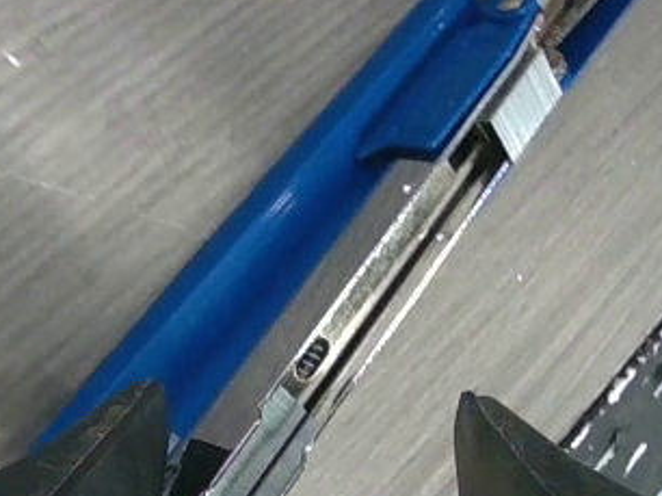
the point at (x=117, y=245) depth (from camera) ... 16 cm
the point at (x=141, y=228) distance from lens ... 16 cm
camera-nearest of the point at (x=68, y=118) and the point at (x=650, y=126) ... the point at (x=68, y=118)
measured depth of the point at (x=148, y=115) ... 16 cm
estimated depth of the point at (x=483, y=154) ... 17 cm
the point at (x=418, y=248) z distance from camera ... 17 cm
